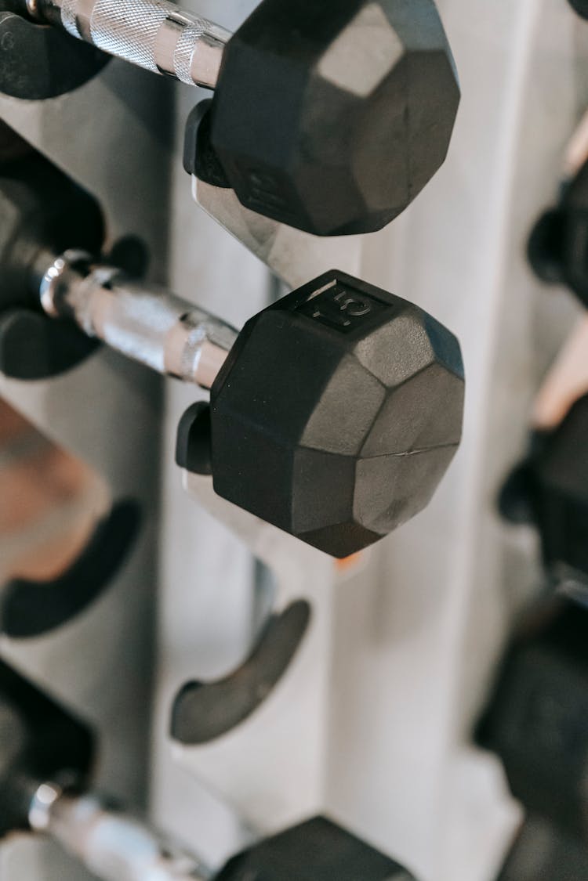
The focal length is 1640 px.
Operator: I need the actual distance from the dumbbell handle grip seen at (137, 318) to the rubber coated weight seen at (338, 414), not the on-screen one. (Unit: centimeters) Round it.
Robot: 12 centimeters
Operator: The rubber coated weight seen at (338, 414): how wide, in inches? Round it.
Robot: 4 inches
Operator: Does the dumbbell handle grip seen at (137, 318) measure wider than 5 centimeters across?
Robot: No
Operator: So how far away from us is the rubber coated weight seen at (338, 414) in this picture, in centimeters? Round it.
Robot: 60 centimeters
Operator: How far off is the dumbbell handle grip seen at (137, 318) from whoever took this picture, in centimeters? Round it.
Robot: 68 centimeters
